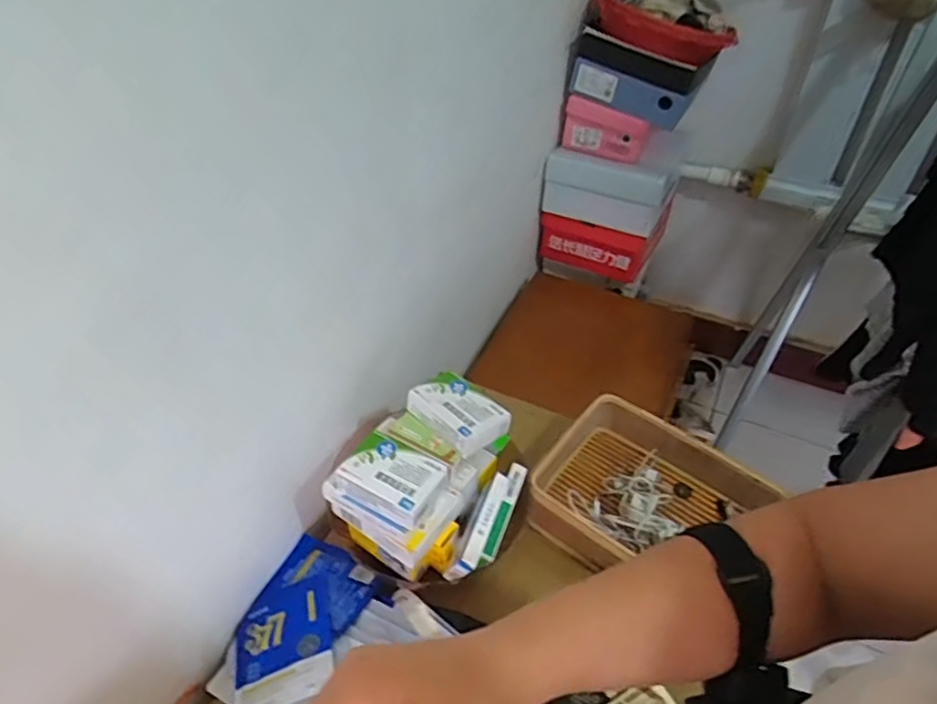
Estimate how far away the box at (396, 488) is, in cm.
70.7
